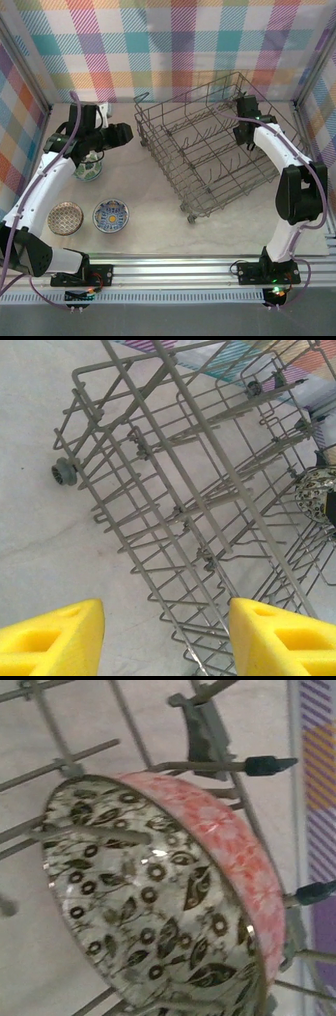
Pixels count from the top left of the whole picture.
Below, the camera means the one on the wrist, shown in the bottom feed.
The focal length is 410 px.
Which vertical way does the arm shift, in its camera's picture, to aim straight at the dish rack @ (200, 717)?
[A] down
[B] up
[B]
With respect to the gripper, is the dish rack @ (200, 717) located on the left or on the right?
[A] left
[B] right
[B]
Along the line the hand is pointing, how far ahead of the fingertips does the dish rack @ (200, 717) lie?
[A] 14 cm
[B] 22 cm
[A]
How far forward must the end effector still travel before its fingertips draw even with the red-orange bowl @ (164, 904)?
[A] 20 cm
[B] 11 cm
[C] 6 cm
[B]
